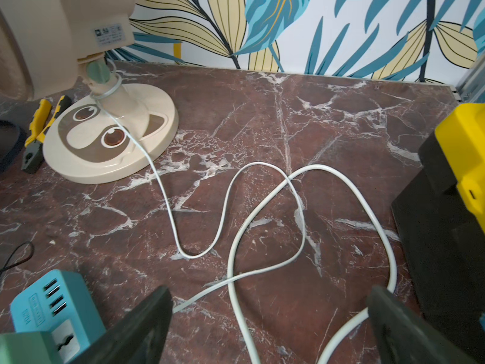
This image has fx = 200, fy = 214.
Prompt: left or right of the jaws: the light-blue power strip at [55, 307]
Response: left

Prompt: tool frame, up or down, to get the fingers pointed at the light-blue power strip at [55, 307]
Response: down

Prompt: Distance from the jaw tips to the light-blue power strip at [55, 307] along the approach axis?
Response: ~0.07 meters

